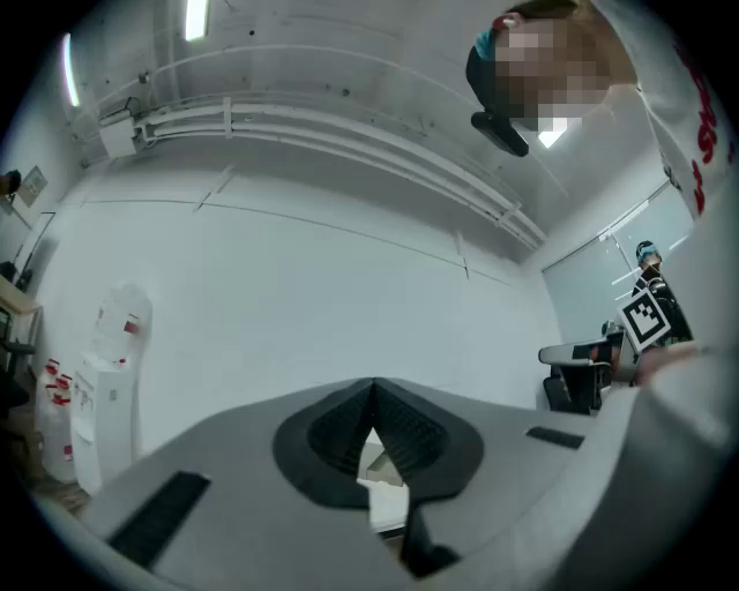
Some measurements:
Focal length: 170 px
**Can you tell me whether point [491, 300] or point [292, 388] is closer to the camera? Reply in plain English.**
Out of point [491, 300] and point [292, 388], closest to the camera is point [292, 388].

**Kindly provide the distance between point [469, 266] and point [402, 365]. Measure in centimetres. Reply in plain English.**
The estimated distance from point [402, 365] to point [469, 266] is 111.5 cm.

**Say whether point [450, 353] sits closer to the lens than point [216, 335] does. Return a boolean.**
false

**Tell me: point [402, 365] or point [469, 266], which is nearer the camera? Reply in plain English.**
The nearer to the camera, of point [402, 365] and point [469, 266], is point [402, 365].

